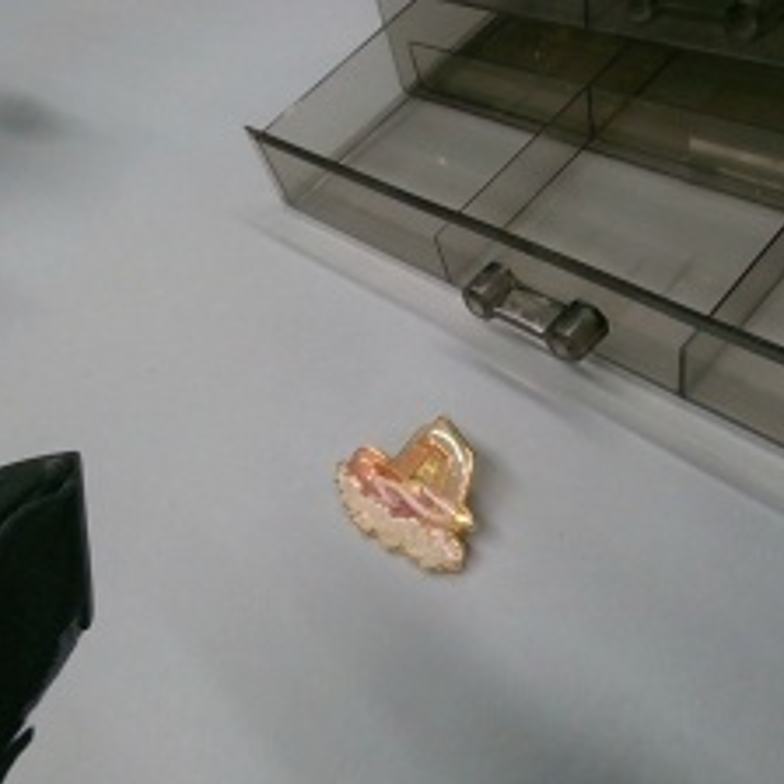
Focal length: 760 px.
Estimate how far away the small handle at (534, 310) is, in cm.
18.4
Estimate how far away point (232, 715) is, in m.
0.159
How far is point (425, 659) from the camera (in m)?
0.153
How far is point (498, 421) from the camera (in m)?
0.182
